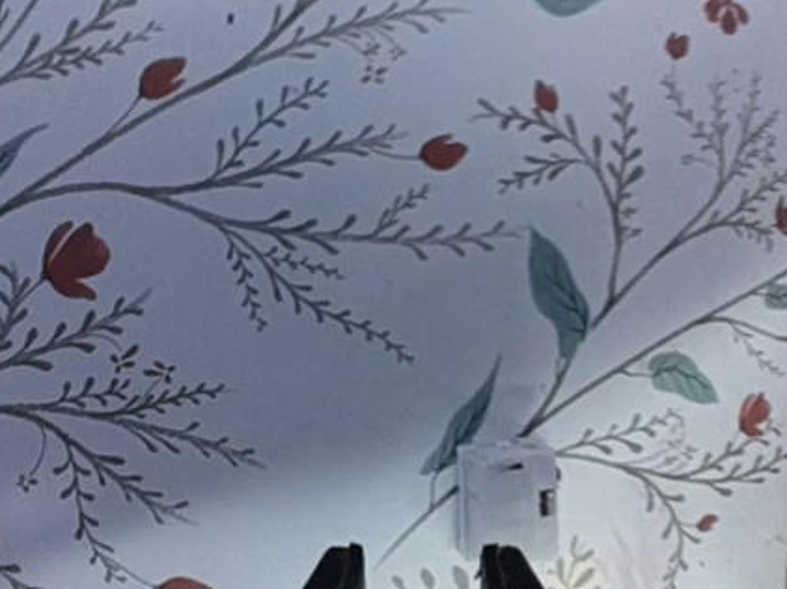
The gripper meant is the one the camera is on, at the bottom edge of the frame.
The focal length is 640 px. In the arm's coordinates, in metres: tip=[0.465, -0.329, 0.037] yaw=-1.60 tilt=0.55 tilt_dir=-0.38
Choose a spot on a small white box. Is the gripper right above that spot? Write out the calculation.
Small white box: pixel (508, 478)
Spot straight below the gripper: (390, 507)
Gap right in the image ≈ 0.026 m
Gap up in the image ≈ 0.005 m
Image right, in the arm's axes = (cos(yaw), sin(yaw)) = (cos(-1.60), sin(-1.60)) = (-0.029, -1.000)
Image up, in the arm's axes = (-sin(yaw), cos(yaw)) = (1.000, -0.029)
Move = gap right × image right + gap up × image up = 0.026 × (-0.029, -1.000) + 0.005 × (1.000, -0.029) = (0.004, -0.026) m
Goal = tip + move = (0.465, -0.329) + (0.004, -0.026) = (0.469, -0.355) m
Length of the move = √(0.004² + (-0.026)²) = 0.026 m
Lined up (within 0.02 m)? 0.026 ≥ 0.02, so no
